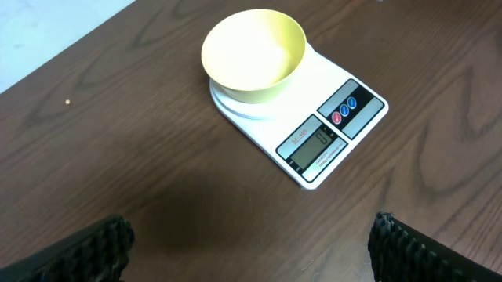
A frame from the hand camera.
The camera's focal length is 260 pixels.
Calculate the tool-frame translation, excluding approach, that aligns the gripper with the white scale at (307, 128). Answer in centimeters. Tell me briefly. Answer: Shift 6.5 cm right and 4.7 cm down.
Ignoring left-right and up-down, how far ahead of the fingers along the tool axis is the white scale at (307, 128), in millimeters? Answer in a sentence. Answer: The remaining forward travel before the fingers are even with the white scale at (307, 128) is 208 mm.
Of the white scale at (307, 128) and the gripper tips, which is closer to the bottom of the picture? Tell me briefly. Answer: The gripper tips are nearer the bottom of the picture than the white scale at (307, 128).
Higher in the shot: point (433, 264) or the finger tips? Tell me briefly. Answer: The finger tips are higher in the shot.
